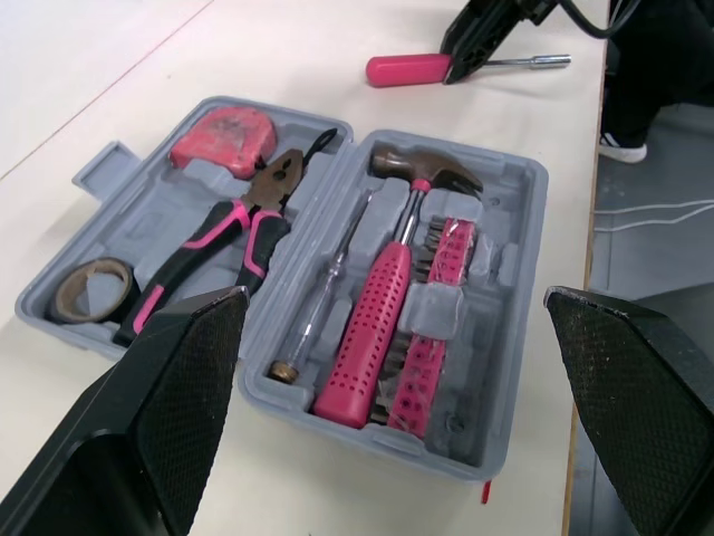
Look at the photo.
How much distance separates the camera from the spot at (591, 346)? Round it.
The camera is 0.09 m from the spot at (591, 346).
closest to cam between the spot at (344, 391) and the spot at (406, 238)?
Closer: the spot at (344, 391)
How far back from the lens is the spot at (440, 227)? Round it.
It's roughly 0.26 m from the lens.
